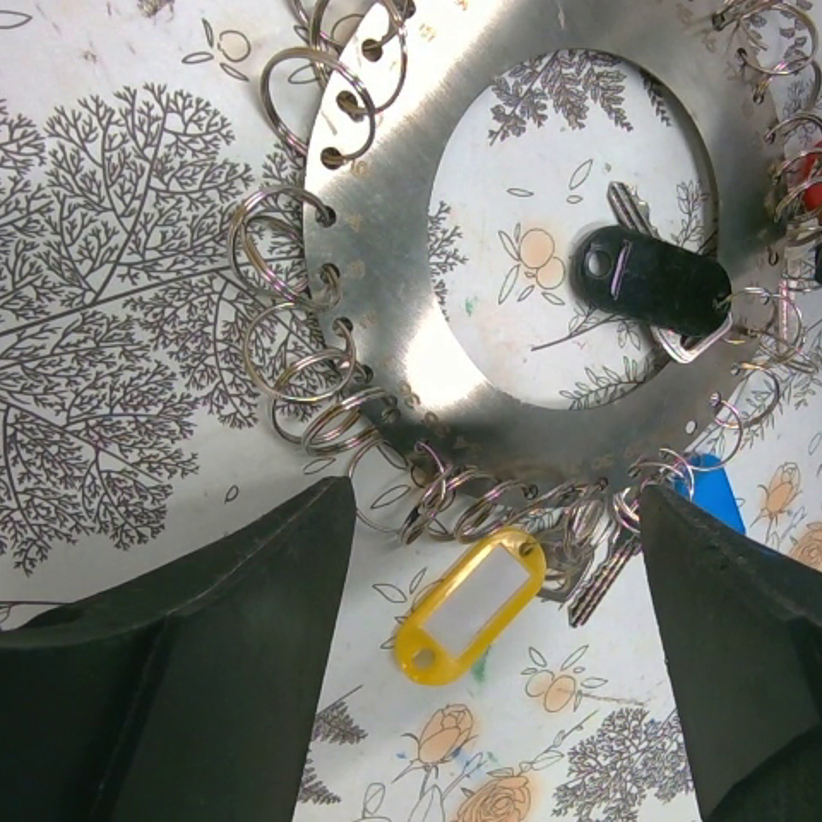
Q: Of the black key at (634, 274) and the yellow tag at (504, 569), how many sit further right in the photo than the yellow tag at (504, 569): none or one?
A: one
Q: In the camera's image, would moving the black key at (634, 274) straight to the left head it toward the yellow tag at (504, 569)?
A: yes
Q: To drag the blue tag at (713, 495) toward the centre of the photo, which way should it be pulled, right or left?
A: left
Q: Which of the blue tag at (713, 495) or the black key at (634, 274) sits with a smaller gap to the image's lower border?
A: the blue tag
